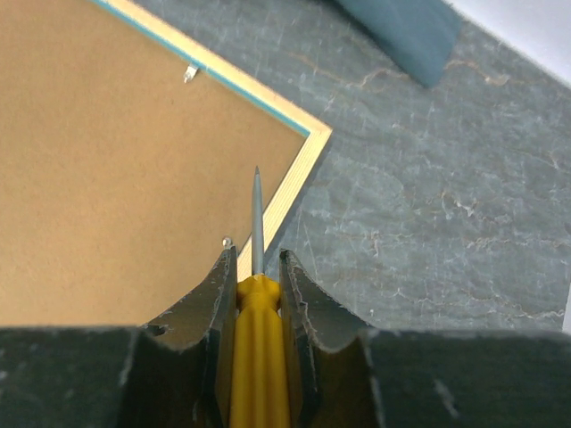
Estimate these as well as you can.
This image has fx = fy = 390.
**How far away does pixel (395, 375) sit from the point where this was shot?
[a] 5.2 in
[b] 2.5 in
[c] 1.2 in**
c

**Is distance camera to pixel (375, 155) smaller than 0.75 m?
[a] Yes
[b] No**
a

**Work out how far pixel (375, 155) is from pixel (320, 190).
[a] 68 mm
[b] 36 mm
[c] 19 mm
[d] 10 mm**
a

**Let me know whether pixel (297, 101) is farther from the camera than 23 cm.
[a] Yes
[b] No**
a

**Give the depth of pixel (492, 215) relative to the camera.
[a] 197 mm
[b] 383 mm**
b

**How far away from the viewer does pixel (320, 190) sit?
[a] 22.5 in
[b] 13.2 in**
b

